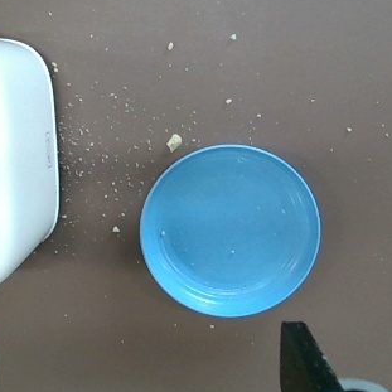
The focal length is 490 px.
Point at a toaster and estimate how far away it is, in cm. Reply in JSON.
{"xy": [3, 143], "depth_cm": 39.7}
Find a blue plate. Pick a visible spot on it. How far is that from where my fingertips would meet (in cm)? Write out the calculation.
Where the fingertips would meet: at (139, 332), depth ≈ 16.4 cm
Blue plate: at (231, 228), depth ≈ 55.5 cm
Forward = object depth - fingertip depth = 55.5 - 16.4 = 39.1 cm
Right of the fingertips ≈ 8.0 cm
Down from the fingertips ≈ 2.9 cm
Straight-line distance = √(forward² + right² + down²) = √(39.1² + 8.0² + 2.9²) = 40.0 cm
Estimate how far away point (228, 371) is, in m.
0.59
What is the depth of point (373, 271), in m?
0.56
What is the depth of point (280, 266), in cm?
55.5
